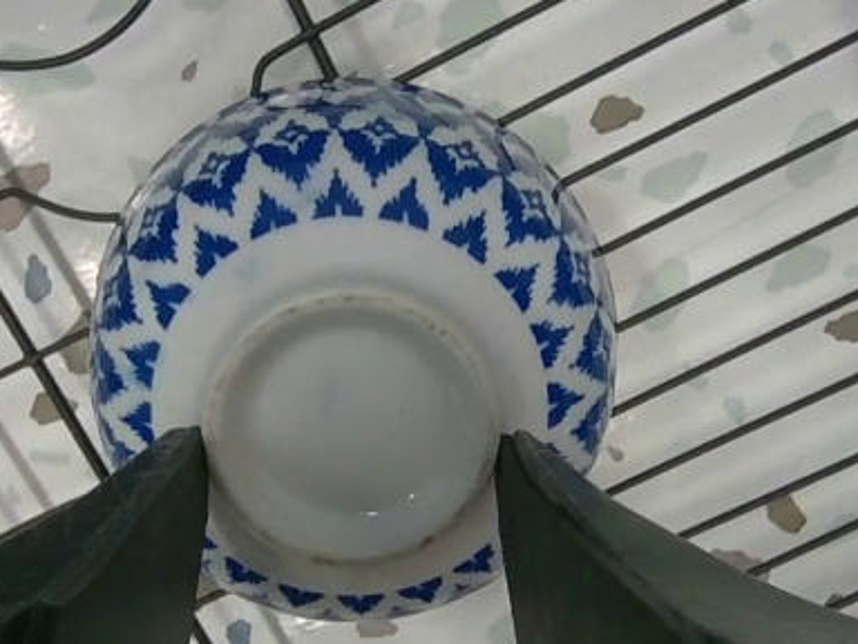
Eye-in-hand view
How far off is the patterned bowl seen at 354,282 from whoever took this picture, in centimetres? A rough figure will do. I'd say 14 cm.
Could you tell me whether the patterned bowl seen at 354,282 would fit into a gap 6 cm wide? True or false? false
